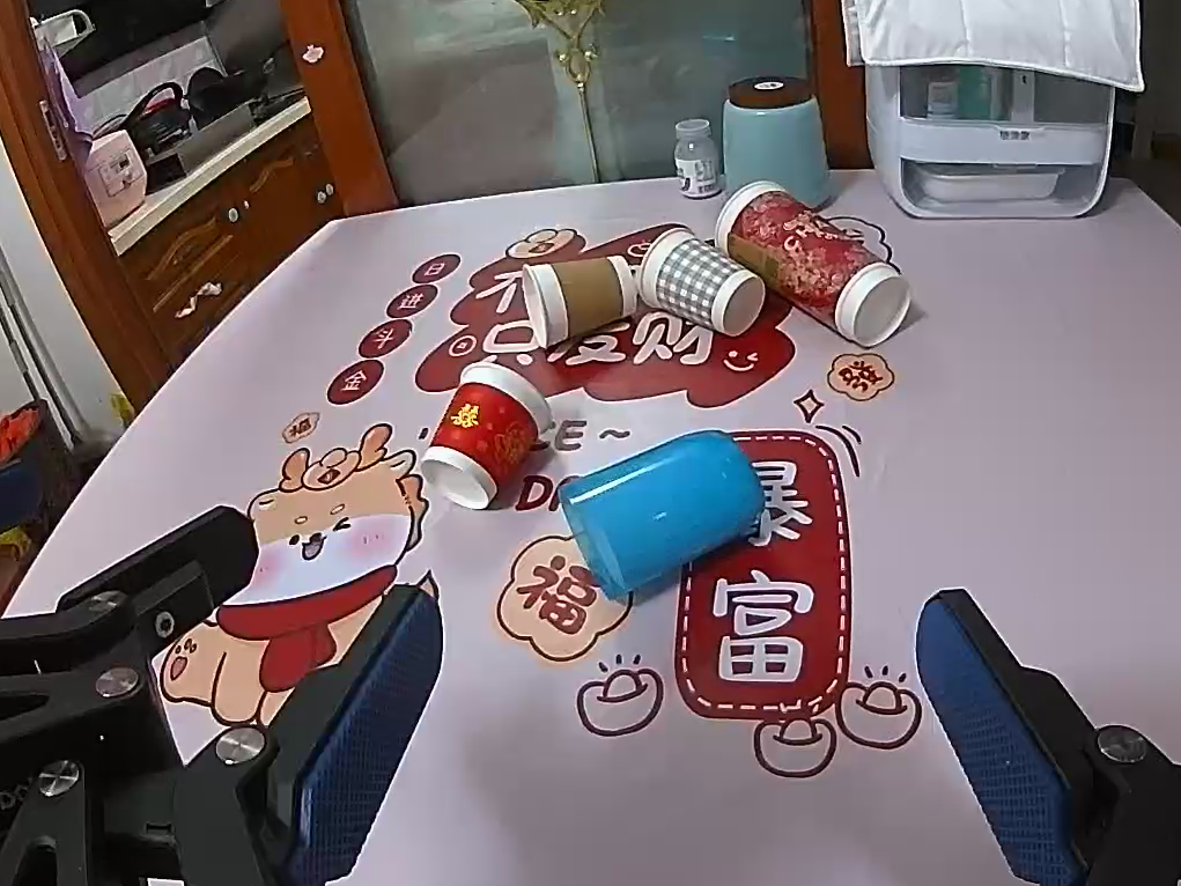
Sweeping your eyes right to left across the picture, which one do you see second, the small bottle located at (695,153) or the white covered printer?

the small bottle

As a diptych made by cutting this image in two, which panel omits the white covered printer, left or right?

left

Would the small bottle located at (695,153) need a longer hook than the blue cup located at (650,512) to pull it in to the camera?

yes

